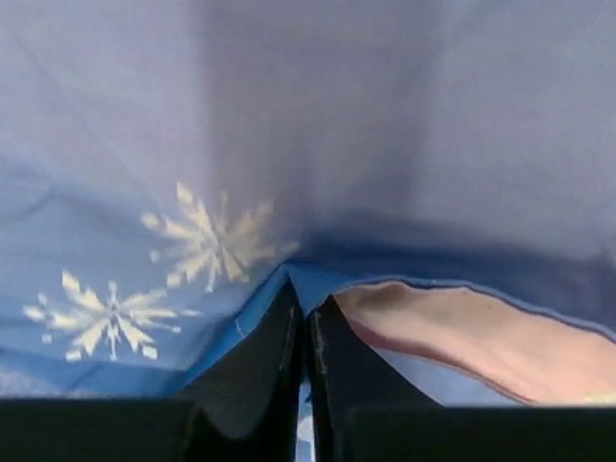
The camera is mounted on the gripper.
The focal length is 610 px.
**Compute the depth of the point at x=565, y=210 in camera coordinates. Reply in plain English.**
In this image, the depth of the point at x=565, y=210 is roughly 0.134 m.

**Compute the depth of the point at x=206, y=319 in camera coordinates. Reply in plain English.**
In this image, the depth of the point at x=206, y=319 is roughly 0.156 m.

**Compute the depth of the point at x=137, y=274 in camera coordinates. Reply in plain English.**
In this image, the depth of the point at x=137, y=274 is roughly 0.145 m.

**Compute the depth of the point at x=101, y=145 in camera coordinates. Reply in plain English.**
In this image, the depth of the point at x=101, y=145 is roughly 0.128 m.

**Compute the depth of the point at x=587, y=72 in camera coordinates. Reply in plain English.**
In this image, the depth of the point at x=587, y=72 is roughly 0.114 m.

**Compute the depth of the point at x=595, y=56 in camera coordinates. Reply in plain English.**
In this image, the depth of the point at x=595, y=56 is roughly 0.112 m.

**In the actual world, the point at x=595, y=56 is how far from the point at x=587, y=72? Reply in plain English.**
A string stretched from the point at x=595, y=56 to the point at x=587, y=72 would measure 0.003 m.

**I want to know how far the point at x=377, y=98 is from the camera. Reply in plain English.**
From where the picture was taken, the point at x=377, y=98 is about 0.119 m away.

